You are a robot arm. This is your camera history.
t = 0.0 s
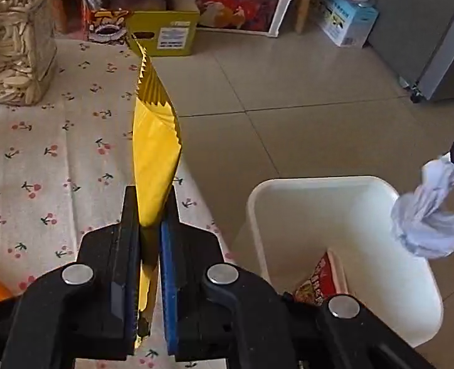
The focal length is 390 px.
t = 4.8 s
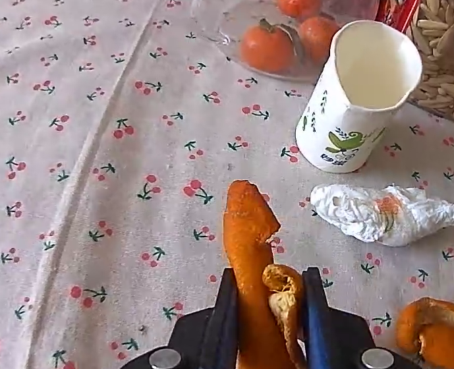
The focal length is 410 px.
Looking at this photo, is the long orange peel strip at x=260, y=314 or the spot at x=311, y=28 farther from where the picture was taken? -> the spot at x=311, y=28
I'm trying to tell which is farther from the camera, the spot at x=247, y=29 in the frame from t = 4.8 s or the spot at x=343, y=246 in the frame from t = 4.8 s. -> the spot at x=247, y=29 in the frame from t = 4.8 s
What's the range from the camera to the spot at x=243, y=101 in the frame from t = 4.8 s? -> around 29.0 cm
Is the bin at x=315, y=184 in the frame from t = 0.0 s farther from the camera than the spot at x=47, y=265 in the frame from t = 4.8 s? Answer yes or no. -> yes
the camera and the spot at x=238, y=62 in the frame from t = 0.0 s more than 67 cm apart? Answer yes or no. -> yes
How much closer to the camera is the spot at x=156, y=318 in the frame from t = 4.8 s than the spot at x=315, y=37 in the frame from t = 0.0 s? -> 103.5 cm
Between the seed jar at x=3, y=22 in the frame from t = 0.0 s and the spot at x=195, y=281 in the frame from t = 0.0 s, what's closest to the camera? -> the spot at x=195, y=281 in the frame from t = 0.0 s
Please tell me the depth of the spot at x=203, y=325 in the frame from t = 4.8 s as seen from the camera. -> around 9.2 cm
